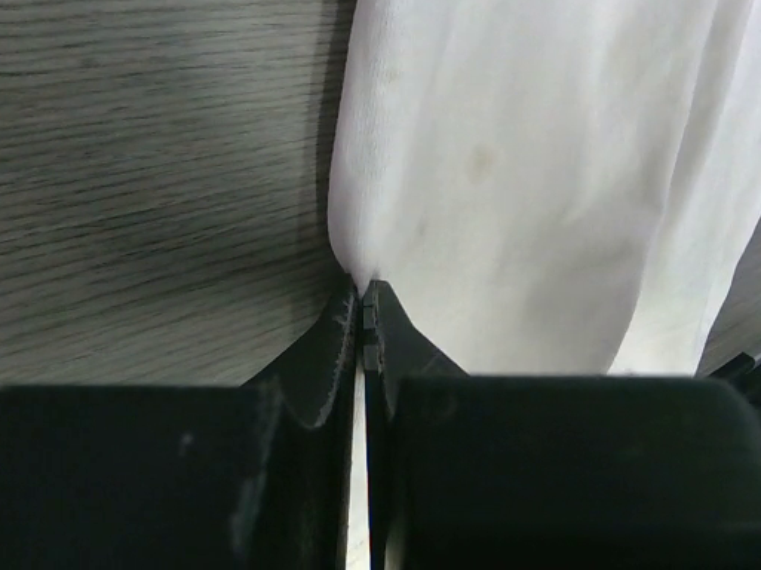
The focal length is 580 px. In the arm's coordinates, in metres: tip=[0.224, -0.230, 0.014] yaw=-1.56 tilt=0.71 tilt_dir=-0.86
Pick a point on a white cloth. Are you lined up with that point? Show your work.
White cloth: at (594, 42)
Where the gripper would land if lowered straight down: (356, 282)
Offset right in the image: about 0.081 m
Offset up in the image: about 0.054 m
Image right, in the arm's axes = (cos(yaw), sin(yaw)) = (cos(-1.56), sin(-1.56)) = (0.011, -1.000)
Image up, in the arm's axes = (-sin(yaw), cos(yaw)) = (1.000, 0.011)
Move = offset right * image right + offset up * image up = 0.081 * (0.011, -1.000) + 0.054 * (1.000, 0.011) = (0.055, -0.080) m
Target = tip + move = (0.224, -0.230) + (0.055, -0.080) = (0.279, -0.310) m
Distance to move = sqrt(0.055^2 + (-0.080)^2) = 0.097 m
Lined up (within 0.02 m)? 0.097 >= 0.02, so no
